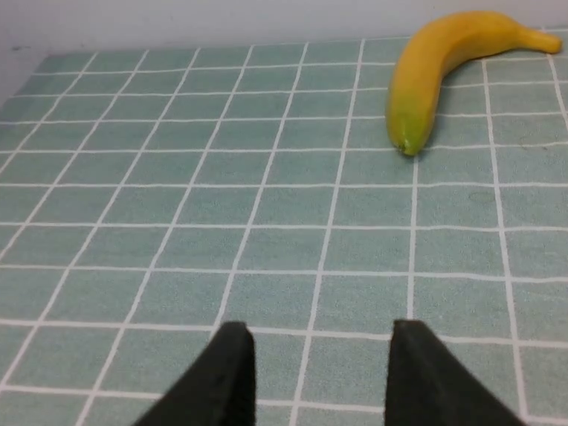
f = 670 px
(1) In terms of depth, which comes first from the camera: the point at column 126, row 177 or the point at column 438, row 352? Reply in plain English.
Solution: The point at column 438, row 352 is the nearer one.
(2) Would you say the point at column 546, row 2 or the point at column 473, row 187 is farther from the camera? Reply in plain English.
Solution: Probably the point at column 546, row 2.
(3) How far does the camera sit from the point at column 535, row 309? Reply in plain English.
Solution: 30.8 cm or so.
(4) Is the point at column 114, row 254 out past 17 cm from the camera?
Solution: Yes
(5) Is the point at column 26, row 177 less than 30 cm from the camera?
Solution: No
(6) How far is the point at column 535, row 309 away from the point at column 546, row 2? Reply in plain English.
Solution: The distance is about 29.8 cm.
